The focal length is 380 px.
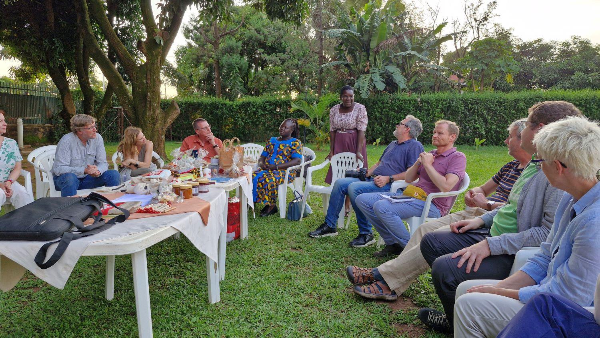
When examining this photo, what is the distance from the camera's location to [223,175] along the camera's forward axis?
407 cm

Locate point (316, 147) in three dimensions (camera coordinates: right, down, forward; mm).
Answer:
(610, -801, 13891)

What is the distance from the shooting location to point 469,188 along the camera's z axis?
7375 mm

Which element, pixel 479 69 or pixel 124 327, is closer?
pixel 124 327

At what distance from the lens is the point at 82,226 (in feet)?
6.06

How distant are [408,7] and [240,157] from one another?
69.6 ft

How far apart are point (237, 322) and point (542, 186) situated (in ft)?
6.97

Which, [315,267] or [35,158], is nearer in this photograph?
[315,267]

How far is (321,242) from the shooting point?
439 centimetres

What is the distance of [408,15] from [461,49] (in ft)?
13.0

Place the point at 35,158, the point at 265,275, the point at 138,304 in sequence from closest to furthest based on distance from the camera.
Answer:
the point at 138,304
the point at 265,275
the point at 35,158

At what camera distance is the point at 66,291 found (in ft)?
10.2

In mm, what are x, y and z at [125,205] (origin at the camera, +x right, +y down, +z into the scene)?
(-1093, 227, 2373)

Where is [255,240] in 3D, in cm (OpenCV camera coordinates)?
(-54, 85, 451)

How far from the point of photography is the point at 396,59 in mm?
16609

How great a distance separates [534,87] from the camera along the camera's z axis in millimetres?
25047

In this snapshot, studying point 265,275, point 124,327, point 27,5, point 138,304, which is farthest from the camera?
point 27,5

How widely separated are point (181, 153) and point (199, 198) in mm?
1706

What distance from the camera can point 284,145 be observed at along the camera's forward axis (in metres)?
5.75

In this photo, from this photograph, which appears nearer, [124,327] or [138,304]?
[138,304]

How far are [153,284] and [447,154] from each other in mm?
2963

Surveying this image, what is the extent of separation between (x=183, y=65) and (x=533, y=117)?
29.4 m

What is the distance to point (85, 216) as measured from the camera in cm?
198
